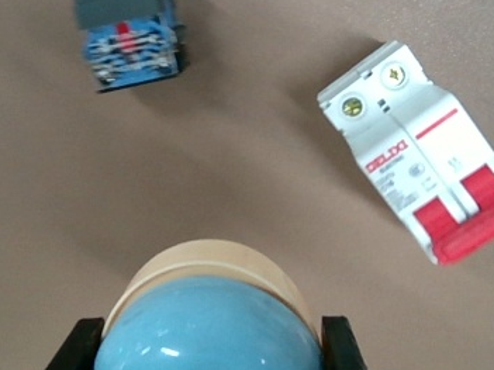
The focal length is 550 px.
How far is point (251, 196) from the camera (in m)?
0.241
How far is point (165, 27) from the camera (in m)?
0.201
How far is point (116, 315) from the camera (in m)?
0.150
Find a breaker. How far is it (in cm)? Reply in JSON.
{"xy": [415, 142], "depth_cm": 16.5}
